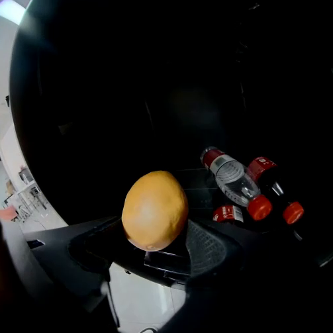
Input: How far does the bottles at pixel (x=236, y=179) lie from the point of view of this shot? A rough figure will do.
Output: Close to 19 cm.
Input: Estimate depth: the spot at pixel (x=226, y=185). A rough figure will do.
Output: Close to 19 cm.
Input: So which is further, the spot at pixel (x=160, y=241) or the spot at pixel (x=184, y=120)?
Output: The spot at pixel (x=184, y=120), by depth.
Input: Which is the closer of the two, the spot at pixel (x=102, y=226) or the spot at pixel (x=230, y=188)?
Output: The spot at pixel (x=102, y=226).
